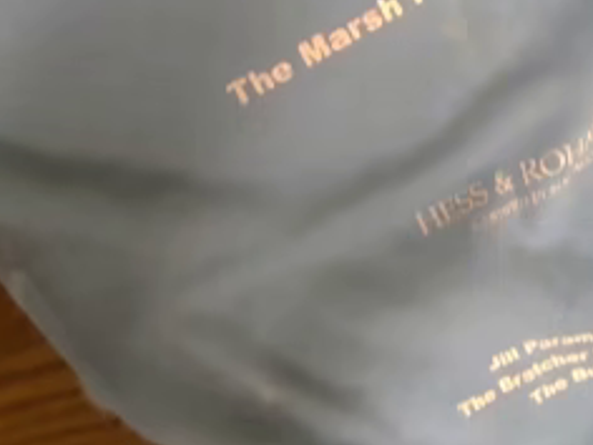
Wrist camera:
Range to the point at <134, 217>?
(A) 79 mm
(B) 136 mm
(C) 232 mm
(C)
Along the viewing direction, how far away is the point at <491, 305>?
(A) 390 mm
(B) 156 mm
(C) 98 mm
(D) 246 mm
(D)
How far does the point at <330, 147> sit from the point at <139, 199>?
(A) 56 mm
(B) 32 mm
(A)
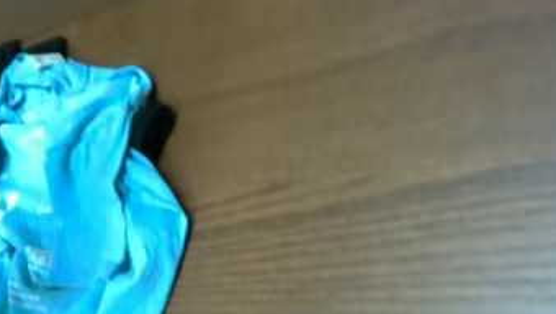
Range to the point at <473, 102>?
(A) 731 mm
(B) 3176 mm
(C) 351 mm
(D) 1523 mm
(C)
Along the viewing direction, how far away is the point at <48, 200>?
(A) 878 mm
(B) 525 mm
(B)
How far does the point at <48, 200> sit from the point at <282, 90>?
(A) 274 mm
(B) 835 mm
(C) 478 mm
(A)
